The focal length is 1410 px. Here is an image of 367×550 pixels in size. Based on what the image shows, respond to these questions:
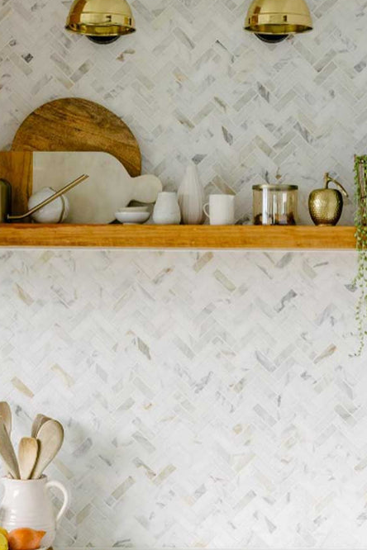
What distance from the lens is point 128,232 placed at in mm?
3556

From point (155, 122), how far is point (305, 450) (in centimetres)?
102

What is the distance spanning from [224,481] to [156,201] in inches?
32.2

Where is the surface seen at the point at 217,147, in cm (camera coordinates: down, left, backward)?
(-36, -10, -401)

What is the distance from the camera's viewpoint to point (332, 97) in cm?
401

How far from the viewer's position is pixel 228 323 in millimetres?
3996

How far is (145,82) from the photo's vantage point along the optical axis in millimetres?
3999

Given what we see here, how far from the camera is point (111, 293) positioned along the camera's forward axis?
4.00 metres

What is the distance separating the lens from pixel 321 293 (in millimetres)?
3998

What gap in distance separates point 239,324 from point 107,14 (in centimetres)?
97

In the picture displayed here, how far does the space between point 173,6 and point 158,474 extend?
132 cm

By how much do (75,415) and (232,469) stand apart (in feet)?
1.53

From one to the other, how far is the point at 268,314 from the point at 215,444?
396 millimetres

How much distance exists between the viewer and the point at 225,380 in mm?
3992

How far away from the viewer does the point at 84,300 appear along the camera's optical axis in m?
4.00

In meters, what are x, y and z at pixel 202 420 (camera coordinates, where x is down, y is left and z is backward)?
(0.41, -0.05, -3.99)

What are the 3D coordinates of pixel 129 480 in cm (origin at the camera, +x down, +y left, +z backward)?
(58, 15, -397)

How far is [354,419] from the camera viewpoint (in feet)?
13.1
